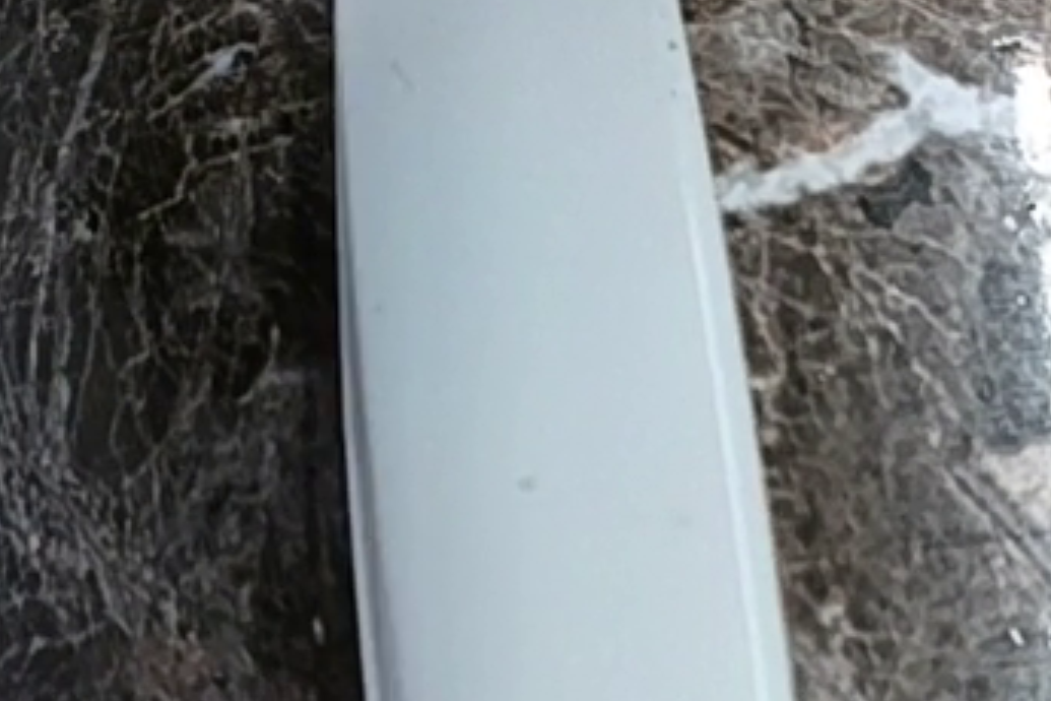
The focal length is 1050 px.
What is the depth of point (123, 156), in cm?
10.9
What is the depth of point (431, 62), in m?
0.08
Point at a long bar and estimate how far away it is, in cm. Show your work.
Location: (540, 400)
Edges: (347, 491), (756, 442)
Size in pixels = sqrt((756 - 347)**2 + (491 - 442)**2) = 412 px
True size ~ 3.0 cm
Distance from the camera = focal length * true size / size in pixels = 1050 * 3.0 / 412 = 7.6 cm
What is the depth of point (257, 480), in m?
0.10
